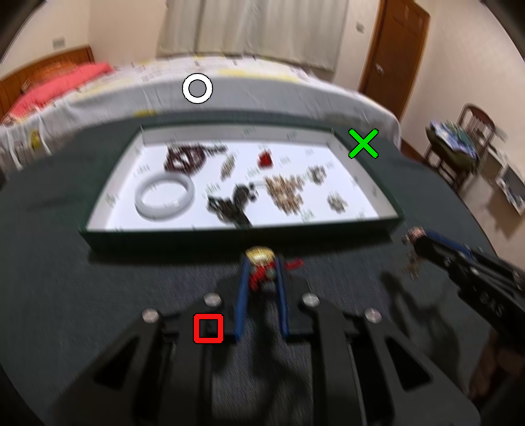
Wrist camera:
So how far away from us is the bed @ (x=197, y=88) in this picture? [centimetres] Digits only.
44.7

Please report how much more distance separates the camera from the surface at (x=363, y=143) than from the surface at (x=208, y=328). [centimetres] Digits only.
37.7

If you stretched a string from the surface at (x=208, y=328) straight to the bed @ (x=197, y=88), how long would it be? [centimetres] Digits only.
55.5

